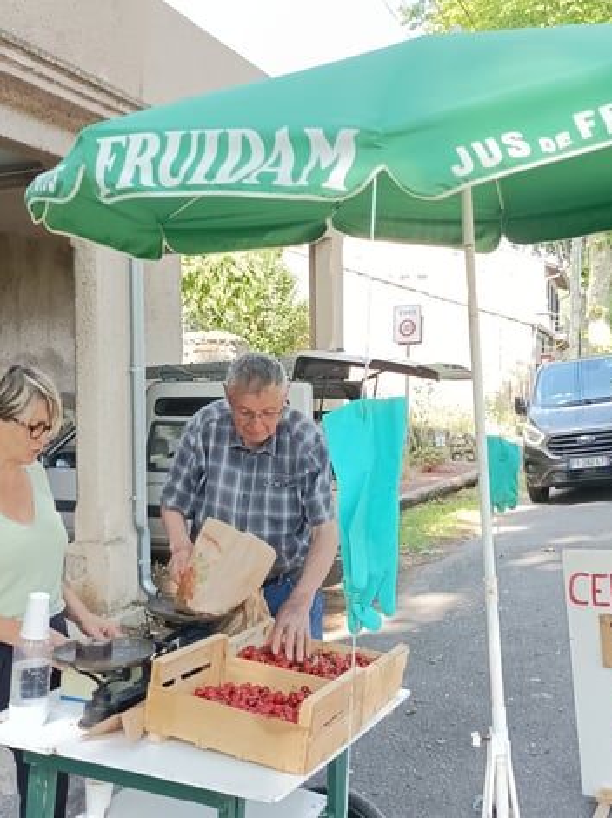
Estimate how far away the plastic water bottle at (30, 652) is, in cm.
236.7
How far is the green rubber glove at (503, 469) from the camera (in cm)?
330.9
